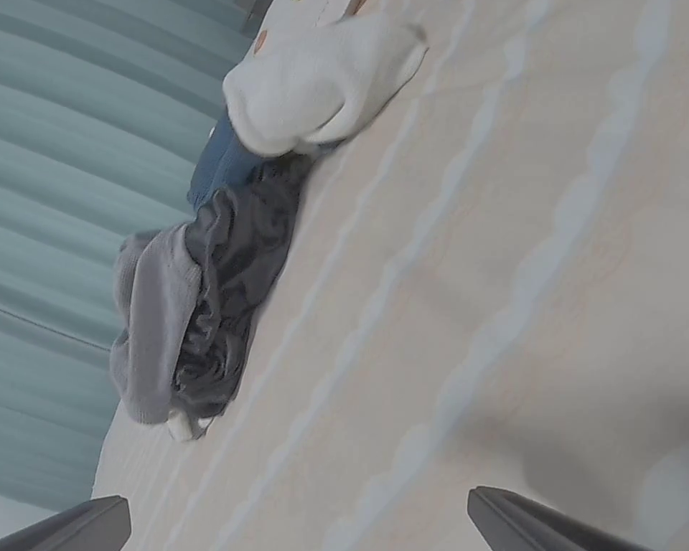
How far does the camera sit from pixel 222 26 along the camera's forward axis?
125.5cm

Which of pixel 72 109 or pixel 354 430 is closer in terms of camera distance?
pixel 354 430

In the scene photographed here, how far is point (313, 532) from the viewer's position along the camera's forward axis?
16.0 cm

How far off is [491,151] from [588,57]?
0.205ft

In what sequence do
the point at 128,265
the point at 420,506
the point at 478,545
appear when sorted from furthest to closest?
the point at 128,265 → the point at 420,506 → the point at 478,545

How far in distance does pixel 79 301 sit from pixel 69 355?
1.055ft

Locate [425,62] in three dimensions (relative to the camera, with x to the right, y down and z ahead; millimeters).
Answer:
(65, -162, 269)

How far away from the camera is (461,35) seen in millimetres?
239

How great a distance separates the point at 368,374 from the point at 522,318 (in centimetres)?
8.3

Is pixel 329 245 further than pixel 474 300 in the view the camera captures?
Yes

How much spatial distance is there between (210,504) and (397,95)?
0.370 meters

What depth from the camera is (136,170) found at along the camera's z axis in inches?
52.88

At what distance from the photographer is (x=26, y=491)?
5.545 ft

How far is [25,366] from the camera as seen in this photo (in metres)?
1.444

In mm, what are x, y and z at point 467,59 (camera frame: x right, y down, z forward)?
(81, -138, 222)

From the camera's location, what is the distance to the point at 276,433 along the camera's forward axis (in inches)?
9.09

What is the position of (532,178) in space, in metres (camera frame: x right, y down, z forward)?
(0.078, -0.041, 0.148)

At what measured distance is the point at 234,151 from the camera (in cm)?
32.5

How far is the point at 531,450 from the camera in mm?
103

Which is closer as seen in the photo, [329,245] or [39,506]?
[329,245]

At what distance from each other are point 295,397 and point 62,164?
1564 millimetres

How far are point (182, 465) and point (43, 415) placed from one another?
1.997m

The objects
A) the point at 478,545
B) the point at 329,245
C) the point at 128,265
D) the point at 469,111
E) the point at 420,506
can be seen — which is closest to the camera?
the point at 478,545
